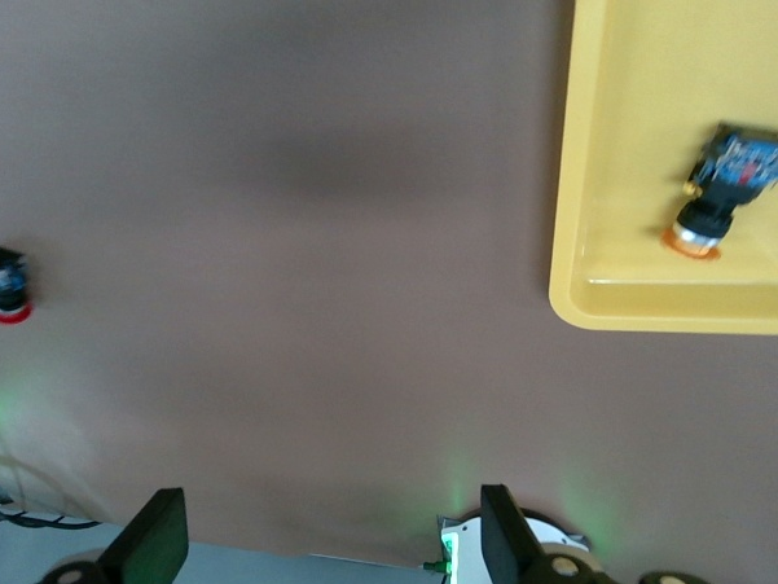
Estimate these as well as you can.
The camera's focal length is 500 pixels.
* **the orange-yellow cap sideways distance from gripper:** Right 22.0 centimetres
* **the yellow tray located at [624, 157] sideways distance from gripper:** Right 17.8 centimetres
* **axial distance tip to the yellow tray:** 17.1 centimetres
